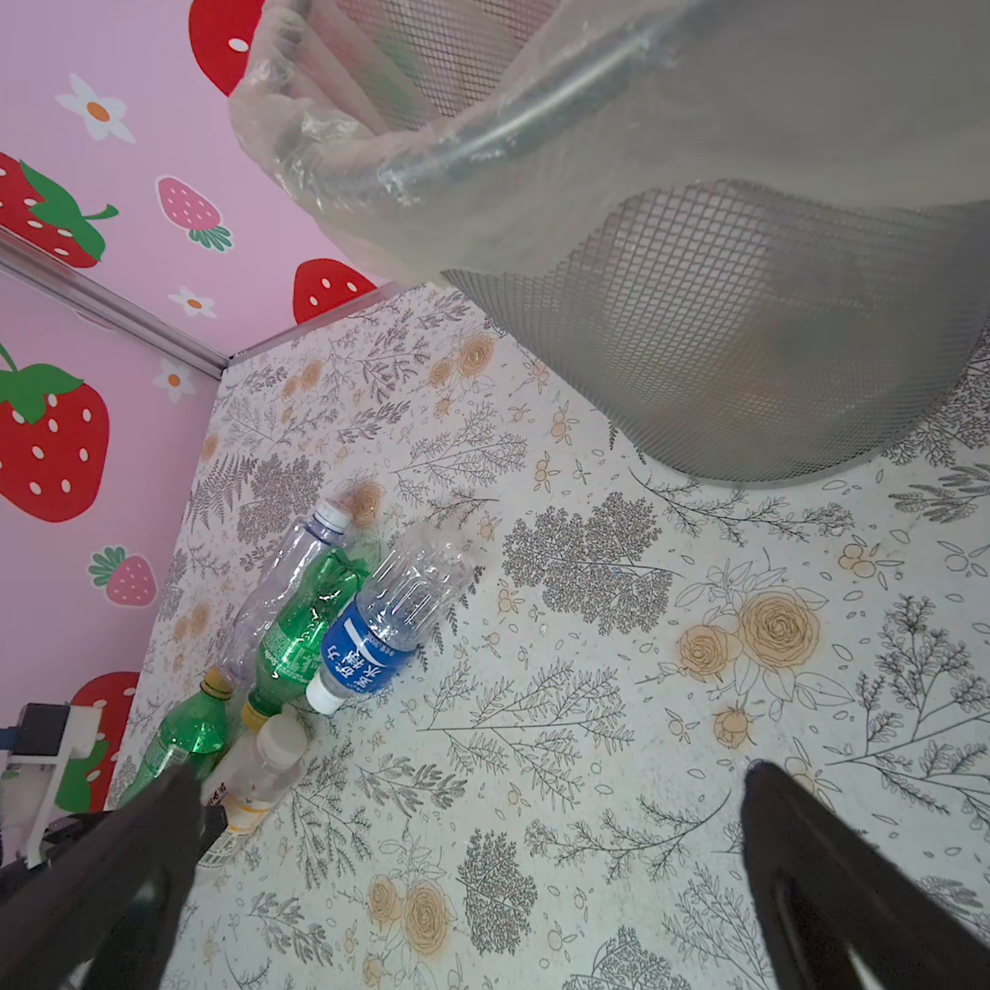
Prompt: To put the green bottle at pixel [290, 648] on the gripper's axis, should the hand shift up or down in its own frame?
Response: down

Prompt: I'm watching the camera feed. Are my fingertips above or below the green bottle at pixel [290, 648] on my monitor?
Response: below

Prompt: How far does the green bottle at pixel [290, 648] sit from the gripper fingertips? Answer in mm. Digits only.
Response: 404

